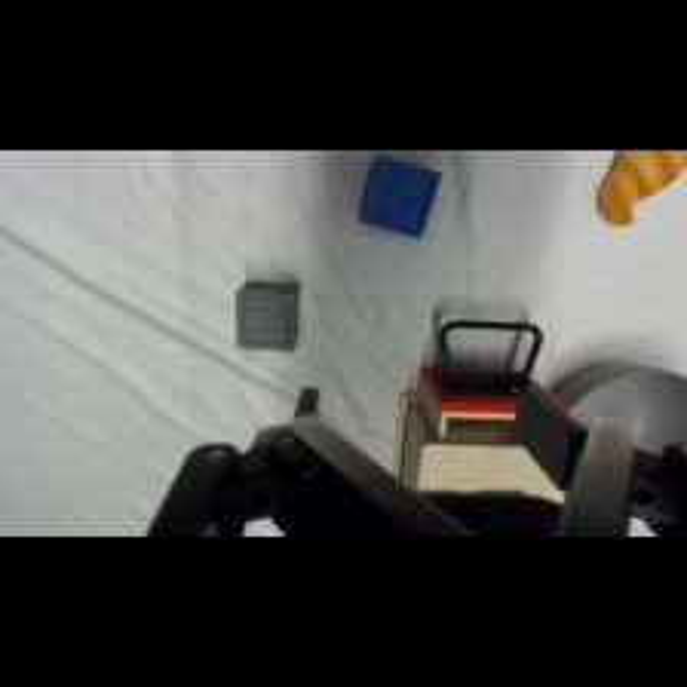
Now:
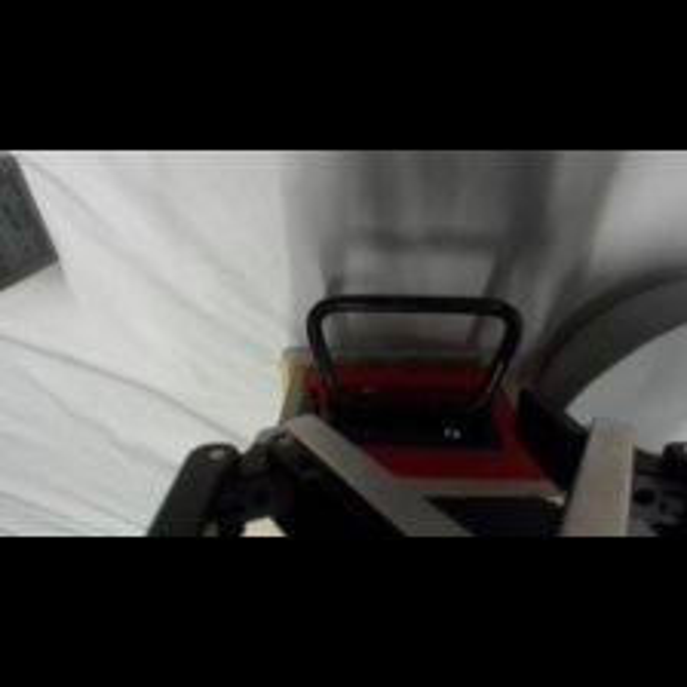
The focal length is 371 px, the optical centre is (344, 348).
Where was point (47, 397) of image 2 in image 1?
[247, 411]
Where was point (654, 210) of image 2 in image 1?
[584, 331]
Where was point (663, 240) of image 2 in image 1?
[589, 344]
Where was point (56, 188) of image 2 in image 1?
[313, 299]
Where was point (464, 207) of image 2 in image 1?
[504, 323]
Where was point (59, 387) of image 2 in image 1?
[258, 405]
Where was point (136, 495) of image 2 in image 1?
hidden
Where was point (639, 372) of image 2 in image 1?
[584, 409]
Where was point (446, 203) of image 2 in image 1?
[496, 321]
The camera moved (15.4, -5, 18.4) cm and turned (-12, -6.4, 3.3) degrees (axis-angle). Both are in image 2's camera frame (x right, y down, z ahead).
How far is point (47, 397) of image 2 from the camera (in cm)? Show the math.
Match in image 1: (247, 411)
Lens distortion: small
Without the rotation = (247, 411) rotated by (12, 6.4, -3.3) degrees = (293, 336)
Disparity in x = 293 − 47 = 246 px
Pixels from centre = 293 − 344 = -51 px
Depth = (focal length × move right − pixels from centre × move ahead) / disparity = (371 × 15.4 − (-51) × 18.4) / 246 = (5713.4 − (-938.4)) / 246 = 6651.8 / 246 = 27.0 cm
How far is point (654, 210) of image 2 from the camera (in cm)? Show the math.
Match in image 1: (584, 331)
Lens distortion: small
Without the rotation = (584, 331) rotated by (12, 6.4, -3.3) degrees = (655, 229)
Disparity in y = 229 − 210 = 19 px
Pixels from centre = 229 − 348 = -119 px
Depth = (focal length × move down − pixels from centre × move ahead) / disparity = (371 × (-5) − (-119) × 18.4) / 19 = (-1855 − (-2189.6)) / 19 = 334.6 / 19 = 17.6 cm
